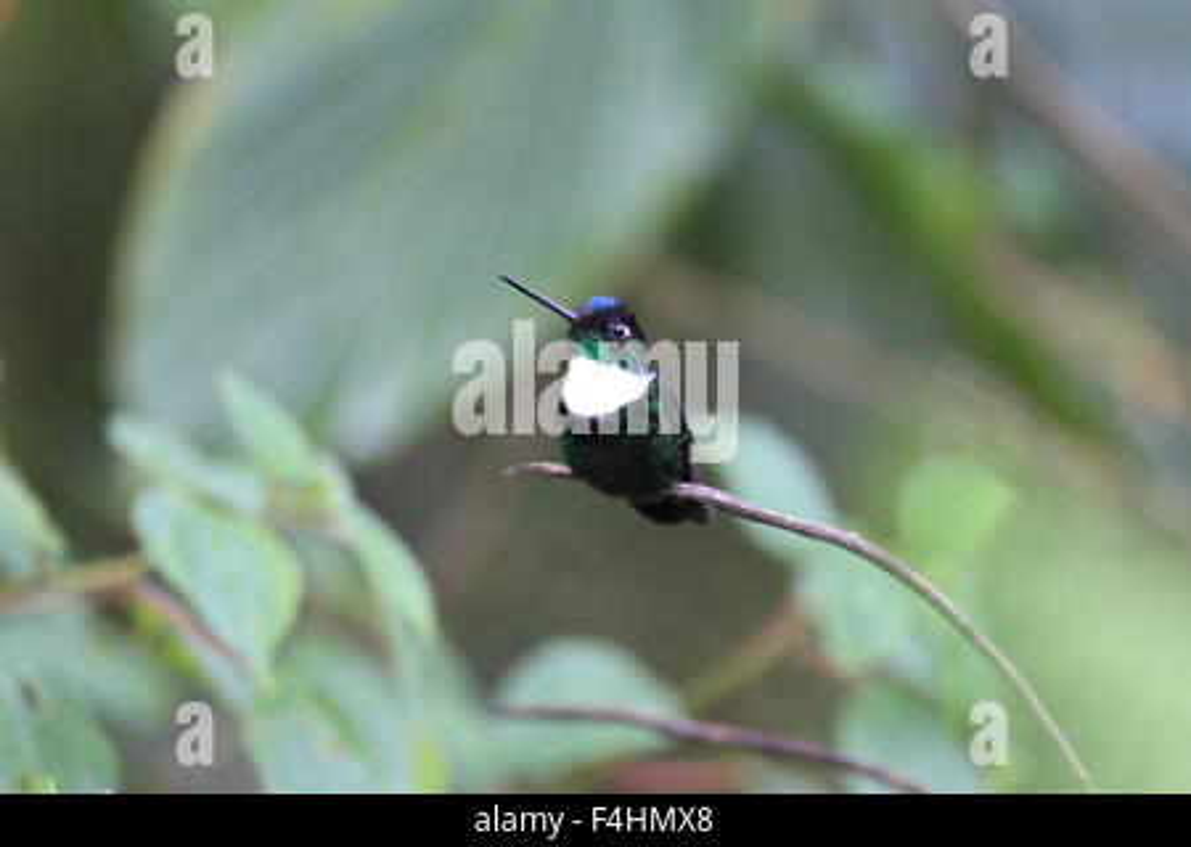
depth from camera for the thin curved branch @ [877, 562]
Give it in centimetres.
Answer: I'd estimate 79 centimetres.
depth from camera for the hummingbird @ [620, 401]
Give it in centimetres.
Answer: I'd estimate 88 centimetres.
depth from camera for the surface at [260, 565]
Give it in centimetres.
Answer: I'd estimate 110 centimetres.
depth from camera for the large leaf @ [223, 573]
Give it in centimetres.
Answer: I'd estimate 108 centimetres.
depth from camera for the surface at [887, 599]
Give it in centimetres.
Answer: I'd estimate 119 centimetres.
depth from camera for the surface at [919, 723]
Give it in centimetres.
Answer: I'd estimate 122 centimetres.
